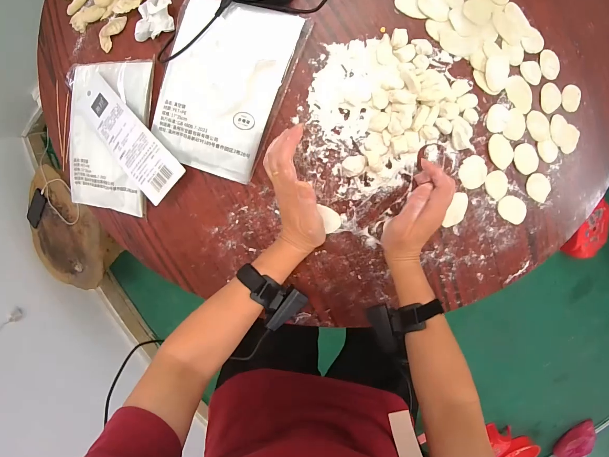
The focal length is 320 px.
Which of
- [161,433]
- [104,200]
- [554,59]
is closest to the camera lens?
[161,433]

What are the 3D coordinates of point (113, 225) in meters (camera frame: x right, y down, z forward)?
(-0.361, -0.009, 0.535)

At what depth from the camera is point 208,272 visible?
0.539m

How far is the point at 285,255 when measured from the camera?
0.416 meters

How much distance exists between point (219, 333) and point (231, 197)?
0.692 feet

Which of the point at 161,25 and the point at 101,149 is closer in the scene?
the point at 161,25

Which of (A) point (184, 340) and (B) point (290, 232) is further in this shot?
(B) point (290, 232)

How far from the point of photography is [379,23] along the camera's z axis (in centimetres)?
36.8

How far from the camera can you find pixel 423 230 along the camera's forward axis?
38.9 cm

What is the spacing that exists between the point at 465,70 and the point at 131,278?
5.475 feet

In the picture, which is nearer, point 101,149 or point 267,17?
point 267,17

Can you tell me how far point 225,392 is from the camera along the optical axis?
1.601ft

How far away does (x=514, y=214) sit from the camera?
0.434 metres

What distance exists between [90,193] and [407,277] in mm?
543

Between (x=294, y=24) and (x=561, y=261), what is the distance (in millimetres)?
1470

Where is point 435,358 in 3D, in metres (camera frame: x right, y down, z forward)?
(0.158, 0.158, 0.347)

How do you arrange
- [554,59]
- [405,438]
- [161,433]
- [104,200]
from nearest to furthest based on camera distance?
[161,433]
[405,438]
[554,59]
[104,200]

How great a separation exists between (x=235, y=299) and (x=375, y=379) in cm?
39.7

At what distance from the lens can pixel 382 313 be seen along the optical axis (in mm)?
427

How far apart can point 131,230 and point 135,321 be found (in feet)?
3.959

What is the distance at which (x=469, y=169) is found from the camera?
42.1cm

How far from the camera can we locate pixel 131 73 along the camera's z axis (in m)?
0.403

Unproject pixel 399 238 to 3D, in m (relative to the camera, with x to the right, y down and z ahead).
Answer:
(0.121, 0.013, 0.397)
